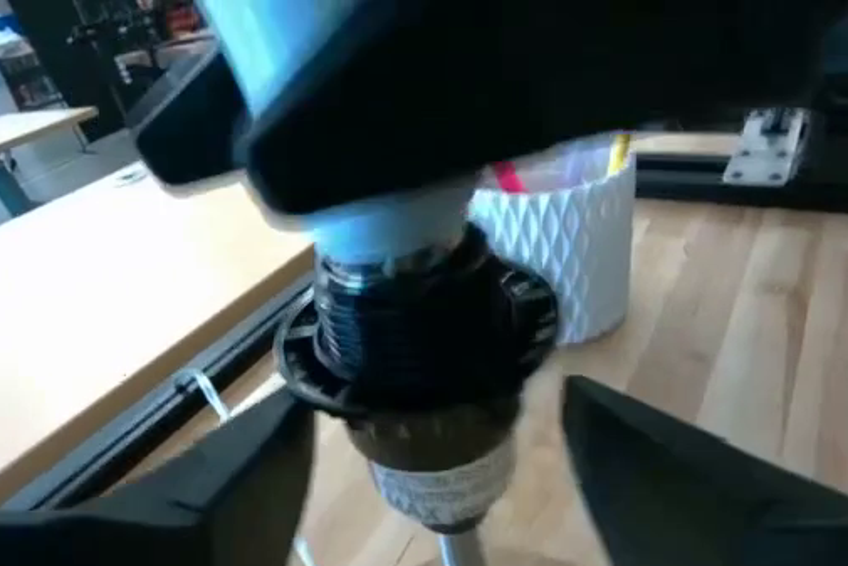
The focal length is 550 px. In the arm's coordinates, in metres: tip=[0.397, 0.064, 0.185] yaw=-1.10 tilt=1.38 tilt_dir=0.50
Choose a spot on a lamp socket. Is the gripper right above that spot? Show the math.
Lamp socket: at (418, 328)
Spot straight below the gripper: (448, 401)
Gap right in the picture ≈ -0.003 m
Gap up in the picture ≈ -0.008 m (as if seen from straight overhead; perspective puts the point's pixel above the landing spot)
Picture right, in the arm's axes = (cos(yaw), sin(yaw)) = (cos(-1.10), sin(-1.10)) = (0.454, -0.891)
Picture up, in the arm's axes = (-sin(yaw), cos(yaw)) = (0.891, 0.454)
Move = gap right × picture right + gap up × picture up = -0.003 × (0.454, -0.891) + (-0.008) × (0.891, 0.454) = (-0.008, -0.001) m
New position = tip + move = (0.397, 0.064) + (-0.008, -0.001) = (0.389, 0.063) m
Distance to move = √((-0.008)² + (-0.001)²) = 0.008 m
Lined up (within 0.02 m)? 0.008 < 0.02, so yes
